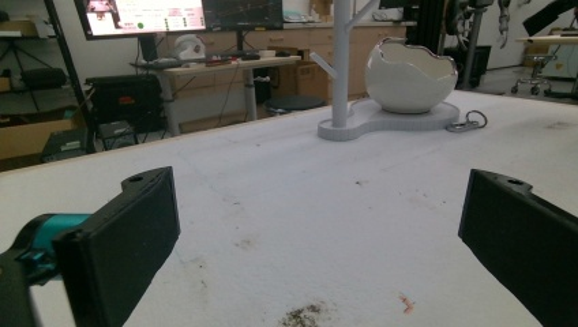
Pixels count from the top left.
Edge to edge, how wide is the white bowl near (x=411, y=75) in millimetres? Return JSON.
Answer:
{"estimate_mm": 120}
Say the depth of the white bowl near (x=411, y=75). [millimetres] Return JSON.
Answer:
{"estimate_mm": 401}
